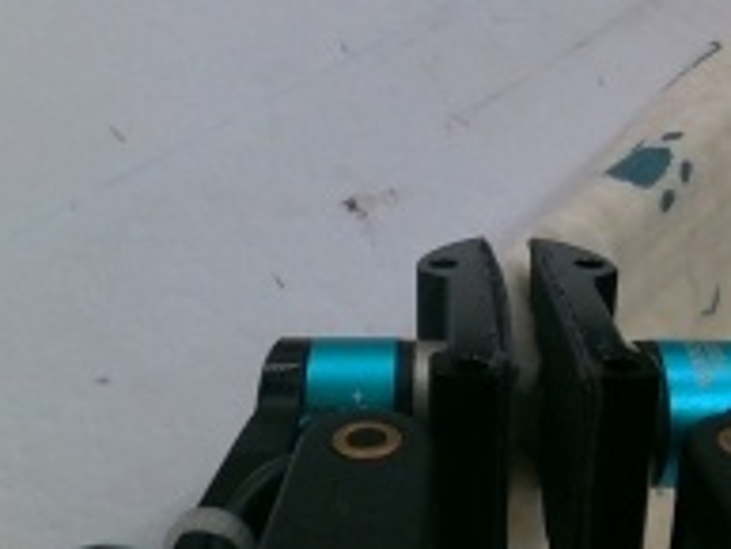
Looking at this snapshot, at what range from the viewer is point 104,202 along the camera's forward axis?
0.594ft

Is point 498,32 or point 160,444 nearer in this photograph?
point 160,444

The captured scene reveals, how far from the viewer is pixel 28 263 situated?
0.555 feet

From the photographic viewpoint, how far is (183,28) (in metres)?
0.22

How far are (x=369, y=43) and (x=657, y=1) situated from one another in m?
0.10

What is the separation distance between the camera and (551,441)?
0.09 m

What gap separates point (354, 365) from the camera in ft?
0.28

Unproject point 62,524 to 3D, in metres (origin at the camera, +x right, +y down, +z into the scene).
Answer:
(-0.048, 0.040, 0.136)

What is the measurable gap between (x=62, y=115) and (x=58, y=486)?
0.09 metres

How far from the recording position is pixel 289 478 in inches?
2.61

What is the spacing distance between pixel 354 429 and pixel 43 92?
15.9 centimetres

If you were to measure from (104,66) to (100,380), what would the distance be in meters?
0.09

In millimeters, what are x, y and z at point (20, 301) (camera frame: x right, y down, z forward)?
(-66, 5, 163)

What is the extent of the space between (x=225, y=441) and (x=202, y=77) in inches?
4.01

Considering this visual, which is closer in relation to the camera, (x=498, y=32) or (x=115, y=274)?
(x=115, y=274)

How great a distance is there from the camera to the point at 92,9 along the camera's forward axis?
0.22 metres

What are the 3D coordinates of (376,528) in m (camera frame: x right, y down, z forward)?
(0.001, 0.019, 0.060)

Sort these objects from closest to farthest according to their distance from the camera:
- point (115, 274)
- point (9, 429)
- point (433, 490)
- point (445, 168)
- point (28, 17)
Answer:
point (433, 490) → point (9, 429) → point (115, 274) → point (445, 168) → point (28, 17)

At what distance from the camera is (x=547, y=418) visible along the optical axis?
92mm

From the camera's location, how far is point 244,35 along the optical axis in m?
0.22

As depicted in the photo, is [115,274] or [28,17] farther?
[28,17]

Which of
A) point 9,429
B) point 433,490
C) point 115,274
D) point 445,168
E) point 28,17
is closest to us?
point 433,490

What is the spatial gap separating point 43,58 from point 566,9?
5.82 inches
